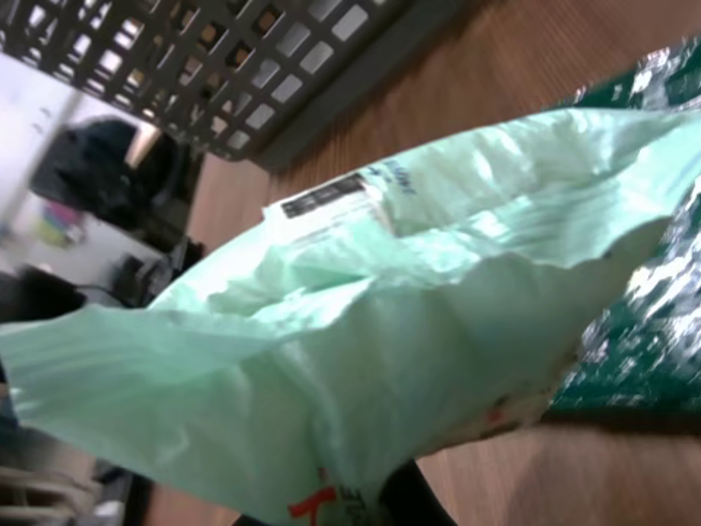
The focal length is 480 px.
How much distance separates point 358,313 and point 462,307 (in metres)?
0.017

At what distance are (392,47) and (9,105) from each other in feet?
9.483

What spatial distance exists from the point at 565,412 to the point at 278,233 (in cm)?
12.4

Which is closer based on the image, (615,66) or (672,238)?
(672,238)

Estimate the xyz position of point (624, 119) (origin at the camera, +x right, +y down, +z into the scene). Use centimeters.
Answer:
(5.5, -2.9, 9.5)

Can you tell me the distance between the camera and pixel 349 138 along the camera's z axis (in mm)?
375

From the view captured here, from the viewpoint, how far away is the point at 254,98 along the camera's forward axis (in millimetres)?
380

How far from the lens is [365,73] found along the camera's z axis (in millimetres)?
377

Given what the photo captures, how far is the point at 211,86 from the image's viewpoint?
371 millimetres

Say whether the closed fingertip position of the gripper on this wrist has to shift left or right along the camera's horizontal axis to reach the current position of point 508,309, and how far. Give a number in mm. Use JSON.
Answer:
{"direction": "right", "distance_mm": 26}

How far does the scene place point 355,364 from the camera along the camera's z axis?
0.068 metres

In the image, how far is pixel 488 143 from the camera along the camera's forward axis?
0.104 metres

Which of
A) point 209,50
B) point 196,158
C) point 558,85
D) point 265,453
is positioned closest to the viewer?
point 265,453

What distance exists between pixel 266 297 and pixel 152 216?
2424mm

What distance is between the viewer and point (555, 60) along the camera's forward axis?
0.789ft

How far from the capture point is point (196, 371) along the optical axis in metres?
0.065

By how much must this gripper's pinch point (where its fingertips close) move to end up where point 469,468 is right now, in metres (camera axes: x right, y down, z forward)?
(0.045, 0.042, 0.082)

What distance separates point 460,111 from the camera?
28.0 centimetres

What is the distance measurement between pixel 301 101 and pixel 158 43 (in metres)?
0.114

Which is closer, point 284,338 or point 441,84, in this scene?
point 284,338

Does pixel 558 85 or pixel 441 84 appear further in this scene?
pixel 441 84

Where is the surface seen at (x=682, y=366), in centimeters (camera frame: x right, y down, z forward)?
(9.2, 2.9, 13.0)

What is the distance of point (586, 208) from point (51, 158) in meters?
2.727

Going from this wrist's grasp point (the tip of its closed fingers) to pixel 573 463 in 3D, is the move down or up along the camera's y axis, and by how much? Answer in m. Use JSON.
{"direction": "down", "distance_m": 0.030}

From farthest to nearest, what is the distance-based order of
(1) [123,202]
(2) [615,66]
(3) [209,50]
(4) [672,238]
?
1. (1) [123,202]
2. (3) [209,50]
3. (2) [615,66]
4. (4) [672,238]

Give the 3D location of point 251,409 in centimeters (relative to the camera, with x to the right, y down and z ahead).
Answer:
(-1.3, 2.0, 6.5)

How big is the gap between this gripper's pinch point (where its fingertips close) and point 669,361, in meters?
0.099
